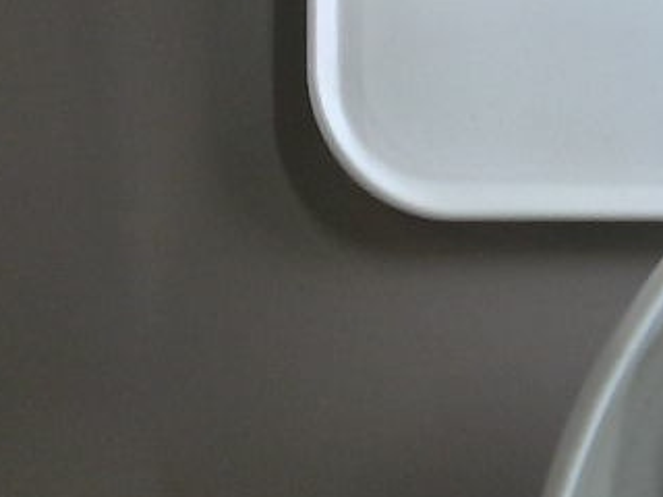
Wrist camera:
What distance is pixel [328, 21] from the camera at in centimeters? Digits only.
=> 23.0
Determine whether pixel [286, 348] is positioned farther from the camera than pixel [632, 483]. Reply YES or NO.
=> YES
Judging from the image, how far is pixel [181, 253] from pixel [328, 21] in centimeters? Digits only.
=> 6.5
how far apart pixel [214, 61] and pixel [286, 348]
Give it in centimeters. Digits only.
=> 6.9
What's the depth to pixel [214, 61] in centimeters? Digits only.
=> 22.7
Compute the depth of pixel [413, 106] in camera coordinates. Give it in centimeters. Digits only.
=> 23.4
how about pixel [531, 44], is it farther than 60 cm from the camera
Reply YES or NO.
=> NO
